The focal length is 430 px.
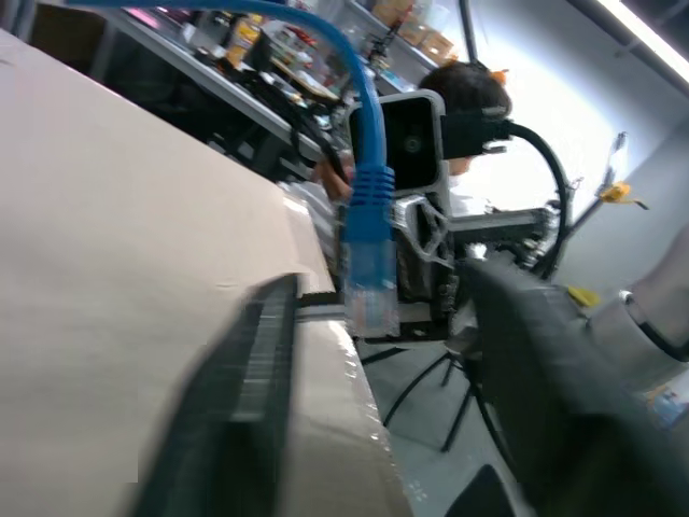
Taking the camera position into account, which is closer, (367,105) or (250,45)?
(367,105)

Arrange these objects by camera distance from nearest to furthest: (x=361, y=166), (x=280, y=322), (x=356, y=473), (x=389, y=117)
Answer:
(x=280, y=322) → (x=361, y=166) → (x=389, y=117) → (x=356, y=473)

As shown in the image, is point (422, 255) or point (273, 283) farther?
point (422, 255)

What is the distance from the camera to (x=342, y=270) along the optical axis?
4.19 inches

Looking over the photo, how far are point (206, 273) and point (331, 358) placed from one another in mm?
122

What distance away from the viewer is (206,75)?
1096 millimetres

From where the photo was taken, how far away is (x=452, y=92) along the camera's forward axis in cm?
88.5

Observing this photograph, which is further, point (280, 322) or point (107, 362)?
point (107, 362)

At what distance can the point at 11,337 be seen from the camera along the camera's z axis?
0.653 feet

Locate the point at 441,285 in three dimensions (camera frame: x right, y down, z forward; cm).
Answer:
(3.7, 1.0, 16.1)

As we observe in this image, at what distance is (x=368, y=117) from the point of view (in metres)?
0.107

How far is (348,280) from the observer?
101 mm

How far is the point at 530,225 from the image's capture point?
17.8 cm

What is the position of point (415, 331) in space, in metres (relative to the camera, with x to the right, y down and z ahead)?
(0.028, 0.028, 0.168)

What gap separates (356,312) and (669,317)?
0.257 meters

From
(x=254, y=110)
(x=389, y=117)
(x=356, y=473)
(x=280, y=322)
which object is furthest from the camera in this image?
(x=254, y=110)

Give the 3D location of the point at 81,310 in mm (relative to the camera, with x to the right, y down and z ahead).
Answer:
(-148, 29, 236)

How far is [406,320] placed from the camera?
0.546 ft

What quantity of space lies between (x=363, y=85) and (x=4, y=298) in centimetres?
21.5

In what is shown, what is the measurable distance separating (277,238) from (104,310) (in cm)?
24.5

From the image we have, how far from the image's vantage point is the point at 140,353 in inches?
9.37

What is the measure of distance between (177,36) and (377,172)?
126.7 centimetres

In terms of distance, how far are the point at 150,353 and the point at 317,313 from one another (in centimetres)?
14.3
